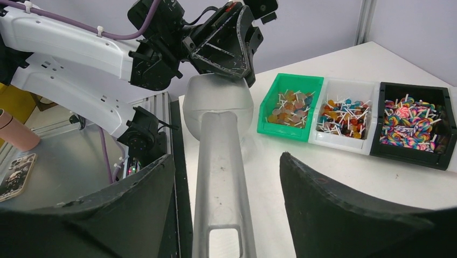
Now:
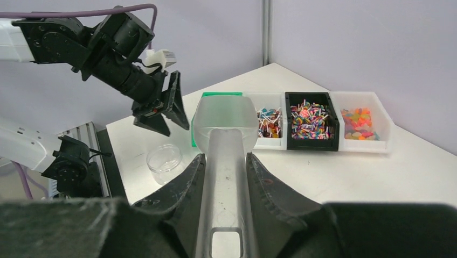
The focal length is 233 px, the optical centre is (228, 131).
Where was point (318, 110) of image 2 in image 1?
[426, 111]
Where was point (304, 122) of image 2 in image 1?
[401, 123]
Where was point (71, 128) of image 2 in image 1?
[150, 95]
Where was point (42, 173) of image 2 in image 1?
[117, 139]
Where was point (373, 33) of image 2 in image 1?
out of view
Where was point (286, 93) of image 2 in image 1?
[382, 84]
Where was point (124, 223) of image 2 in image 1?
on the gripper
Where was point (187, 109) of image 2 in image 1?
[256, 91]
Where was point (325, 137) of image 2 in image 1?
[429, 148]
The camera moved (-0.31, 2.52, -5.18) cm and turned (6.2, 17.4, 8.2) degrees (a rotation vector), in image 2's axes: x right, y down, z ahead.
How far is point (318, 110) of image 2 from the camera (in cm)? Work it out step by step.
In image 1: (426, 111)
Lens distortion: small
Without the rotation = (426, 111) rotated by (-6.2, -17.4, -8.2) degrees = (324, 119)
Disparity in y = 119 - 110 = 9 px, too small to triangulate
Depth by eye ≈ 64.1 cm
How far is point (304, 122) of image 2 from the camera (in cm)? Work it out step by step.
In image 1: (401, 123)
Lens distortion: small
Without the rotation = (401, 123) rotated by (-6.2, -17.4, -8.2) degrees = (308, 131)
Disparity in y = 131 - 122 = 9 px, too small to triangulate
Depth by eye ≈ 63.0 cm
